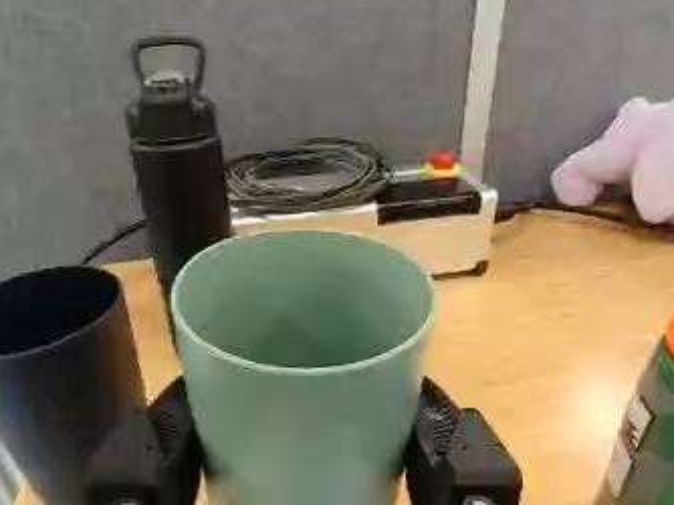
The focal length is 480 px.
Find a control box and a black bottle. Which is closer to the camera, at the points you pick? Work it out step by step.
Control box: at (432, 209), depth ≈ 53.6 cm
Black bottle: at (178, 178), depth ≈ 37.3 cm
Compare the depths: 37.3 < 53.6
Answer: black bottle
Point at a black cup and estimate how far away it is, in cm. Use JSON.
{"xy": [53, 382], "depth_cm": 22.9}
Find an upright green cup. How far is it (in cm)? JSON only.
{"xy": [303, 398], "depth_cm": 11.9}
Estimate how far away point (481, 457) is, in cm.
13.3
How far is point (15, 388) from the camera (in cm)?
22.3
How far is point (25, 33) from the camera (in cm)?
54.6
